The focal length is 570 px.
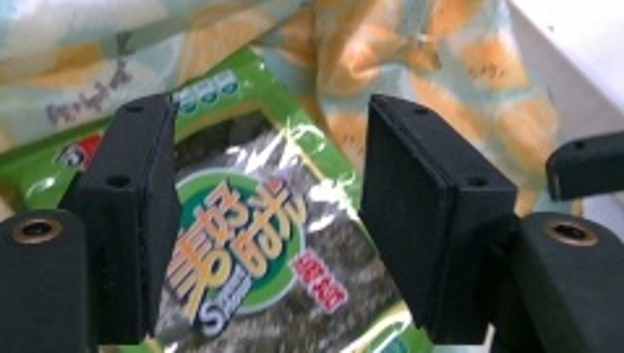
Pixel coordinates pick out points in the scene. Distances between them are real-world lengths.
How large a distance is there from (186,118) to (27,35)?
0.07 meters

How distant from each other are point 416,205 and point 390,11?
0.515 ft

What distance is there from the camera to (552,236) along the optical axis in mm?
78

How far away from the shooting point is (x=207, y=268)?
0.18 m

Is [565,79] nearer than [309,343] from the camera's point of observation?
No

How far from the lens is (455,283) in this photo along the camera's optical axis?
0.09 m

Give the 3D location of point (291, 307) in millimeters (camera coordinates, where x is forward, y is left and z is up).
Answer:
(185, 7, -42)

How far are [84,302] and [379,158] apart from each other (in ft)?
0.20

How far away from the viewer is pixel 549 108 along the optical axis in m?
0.24

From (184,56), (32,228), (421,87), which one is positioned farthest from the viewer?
(421,87)

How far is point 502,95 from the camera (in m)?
0.24

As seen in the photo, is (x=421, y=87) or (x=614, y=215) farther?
(x=614, y=215)

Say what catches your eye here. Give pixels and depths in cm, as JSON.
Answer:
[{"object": "crumpled lemon-print bag", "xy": [3, 77], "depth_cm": 15.6}, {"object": "seaweed snack packet", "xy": [267, 273], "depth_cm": 18.8}]

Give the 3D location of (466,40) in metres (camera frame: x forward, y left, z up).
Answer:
(0.246, -0.064, 0.057)

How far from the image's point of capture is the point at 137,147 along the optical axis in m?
0.09

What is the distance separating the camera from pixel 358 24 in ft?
0.75

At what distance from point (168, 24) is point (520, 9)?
0.541 ft

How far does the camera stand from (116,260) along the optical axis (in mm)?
80
